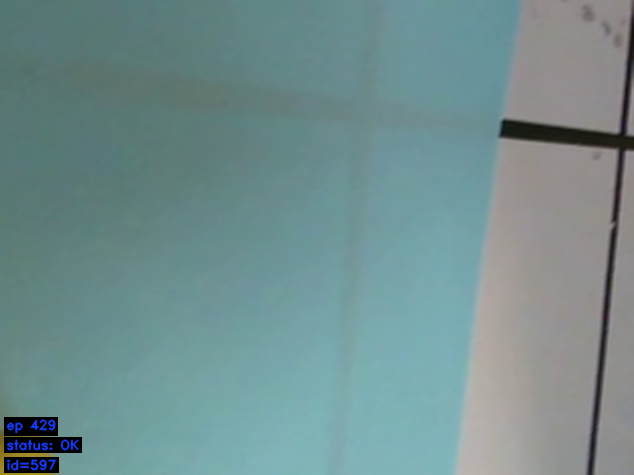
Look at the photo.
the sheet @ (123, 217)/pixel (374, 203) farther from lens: pixel (374, 203)
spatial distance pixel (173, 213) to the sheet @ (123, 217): 0.8 centimeters
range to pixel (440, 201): 15.2 centimeters
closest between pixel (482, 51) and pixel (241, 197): pixel (241, 197)
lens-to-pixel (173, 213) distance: 11.1 centimeters
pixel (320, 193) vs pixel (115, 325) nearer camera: pixel (115, 325)
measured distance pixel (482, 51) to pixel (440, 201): 3.2 centimeters
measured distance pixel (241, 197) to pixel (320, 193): 1.6 centimeters
